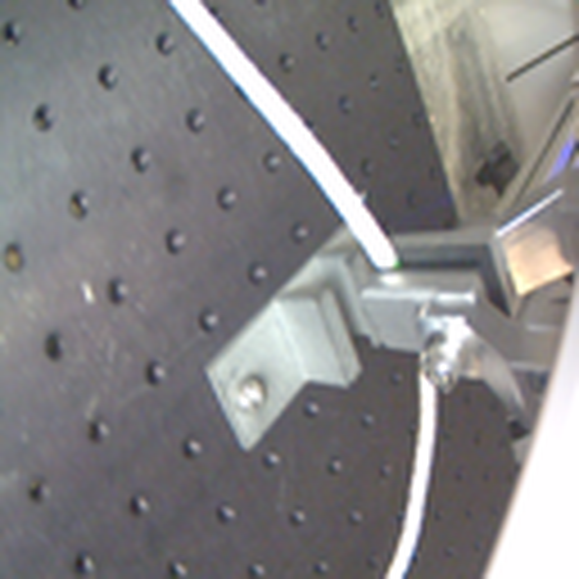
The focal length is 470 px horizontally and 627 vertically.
- real distance the spot at (251, 554) to the small grey fixture @ (296, 368): 2 inches
- the spot at (395, 495) depth value: 9 inches
- measured depth of the small grey fixture @ (296, 368): 7 inches
- the spot at (124, 472) depth value: 6 inches
- the spot at (142, 79) depth estimate: 6 inches
- measured depth of the spot at (6, 52): 5 inches
- lens-to-spot at (232, 124) distance: 7 inches
- the spot at (251, 554) z distance from camera: 7 inches
